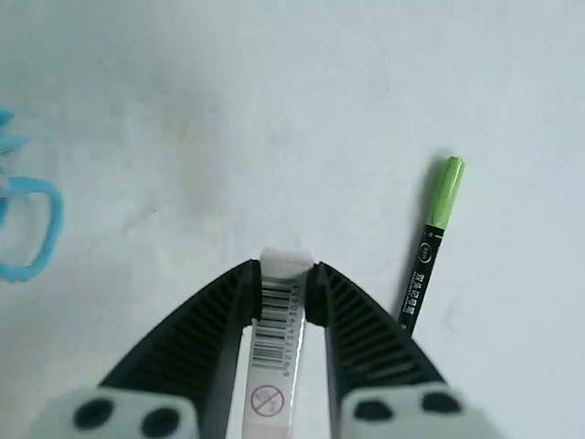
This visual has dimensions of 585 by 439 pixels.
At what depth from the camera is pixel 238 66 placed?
0.230m

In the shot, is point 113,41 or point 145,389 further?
point 113,41

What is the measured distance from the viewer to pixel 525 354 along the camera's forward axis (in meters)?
0.263

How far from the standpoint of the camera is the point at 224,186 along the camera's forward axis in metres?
0.232

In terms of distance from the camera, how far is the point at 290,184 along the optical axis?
0.780ft

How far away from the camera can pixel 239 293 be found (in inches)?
4.70

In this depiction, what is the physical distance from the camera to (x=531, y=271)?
0.856ft

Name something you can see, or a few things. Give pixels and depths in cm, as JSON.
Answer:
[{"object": "white barcoded eraser", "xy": [277, 330], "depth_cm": 13.7}, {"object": "green cap", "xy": [445, 194], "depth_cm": 23.9}]

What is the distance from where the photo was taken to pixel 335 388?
0.088 m

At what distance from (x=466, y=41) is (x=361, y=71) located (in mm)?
66

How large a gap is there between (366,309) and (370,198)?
0.454ft

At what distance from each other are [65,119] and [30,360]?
0.129 m

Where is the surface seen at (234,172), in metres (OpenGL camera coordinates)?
(-0.030, 0.023, -0.233)

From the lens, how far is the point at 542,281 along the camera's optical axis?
262 millimetres

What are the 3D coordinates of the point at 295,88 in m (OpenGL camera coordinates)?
(0.004, 0.071, -0.235)

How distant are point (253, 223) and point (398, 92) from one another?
0.114 meters

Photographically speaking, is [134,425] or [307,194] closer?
[134,425]
